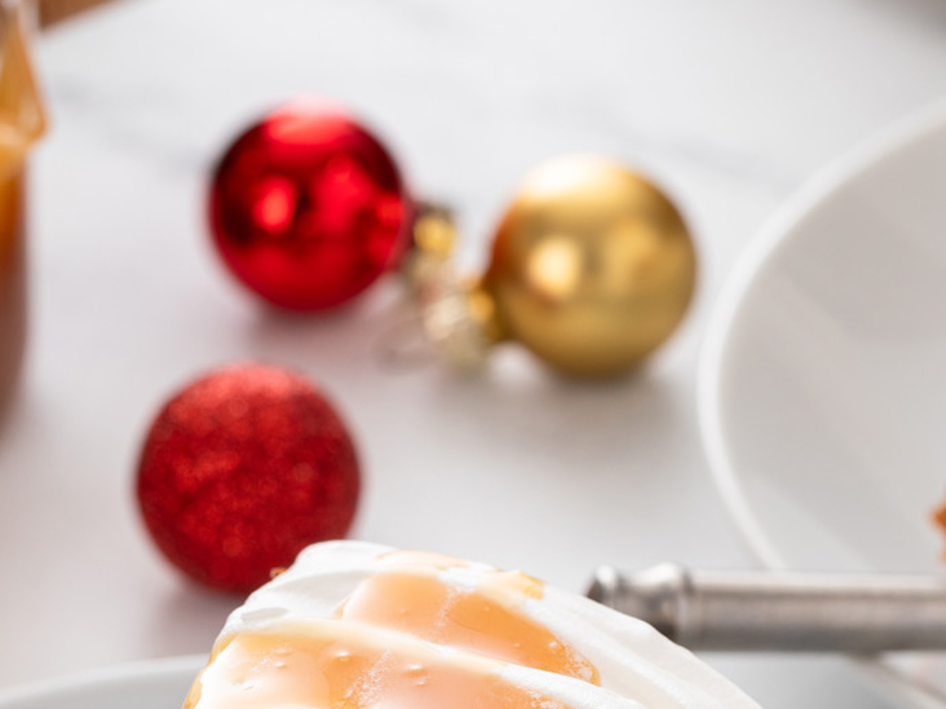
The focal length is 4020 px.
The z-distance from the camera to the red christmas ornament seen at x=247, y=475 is 52cm.
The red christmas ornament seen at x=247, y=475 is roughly 3cm across.
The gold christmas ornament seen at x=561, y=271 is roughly 3cm across.
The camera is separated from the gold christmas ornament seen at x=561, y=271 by 57cm.
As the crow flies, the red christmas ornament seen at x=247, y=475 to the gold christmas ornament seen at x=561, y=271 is 7cm.
